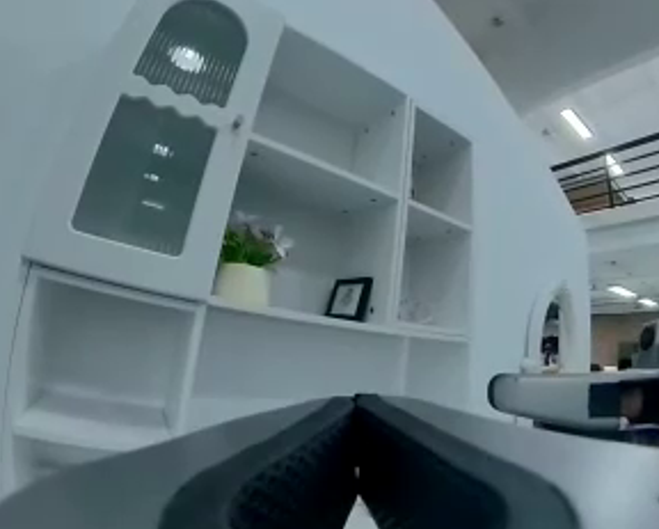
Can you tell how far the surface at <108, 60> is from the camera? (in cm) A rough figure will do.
approximately 48 centimetres
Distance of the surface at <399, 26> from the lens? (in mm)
approximately 1276 millimetres
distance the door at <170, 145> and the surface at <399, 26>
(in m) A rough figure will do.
approximately 1.26 metres
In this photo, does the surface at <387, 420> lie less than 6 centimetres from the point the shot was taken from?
nope
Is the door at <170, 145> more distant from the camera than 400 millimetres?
yep
